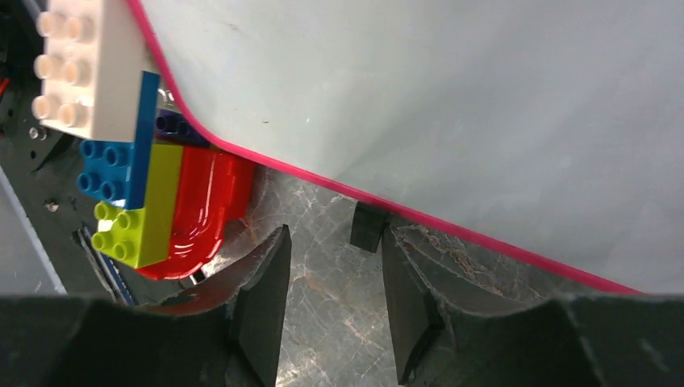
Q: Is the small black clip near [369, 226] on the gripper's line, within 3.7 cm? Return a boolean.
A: true
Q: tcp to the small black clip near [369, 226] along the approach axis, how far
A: In the gripper's forward direction, the gap from the tips to the small black clip near [369, 226] measures 0.6 cm.
